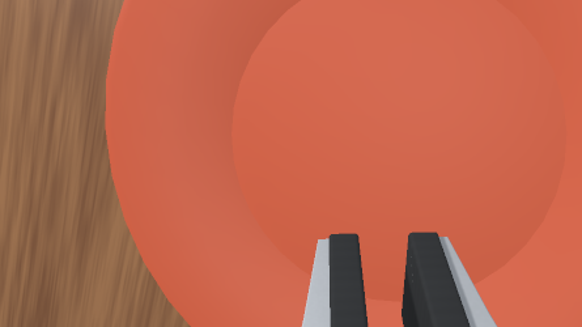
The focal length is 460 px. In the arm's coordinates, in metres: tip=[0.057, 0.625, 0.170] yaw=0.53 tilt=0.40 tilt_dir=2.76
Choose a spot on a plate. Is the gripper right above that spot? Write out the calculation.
Plate: at (400, 136)
Spot straight below the gripper: (411, 190)
Error right in the image: about -0.004 m
Error up in the image: about 0.019 m
Image right, in the arm's axes = (cos(yaw), sin(yaw)) = (cos(0.53), sin(0.53)) = (0.863, 0.506)
Image up, in the arm's axes = (-sin(yaw), cos(yaw)) = (-0.506, 0.863)
Move = error right * image right + error up * image up = -0.004 * (0.863, 0.506) + 0.019 * (-0.506, 0.863) = (-0.013, 0.014) m
New position = tip + move = (0.057, 0.625) + (-0.013, 0.014) = (0.044, 0.639) m
Length of the move = sqrt((-0.013)^2 + 0.014^2) = 0.019 m
Lined up (within 0.02 m)? 0.019 < 0.02, so yes
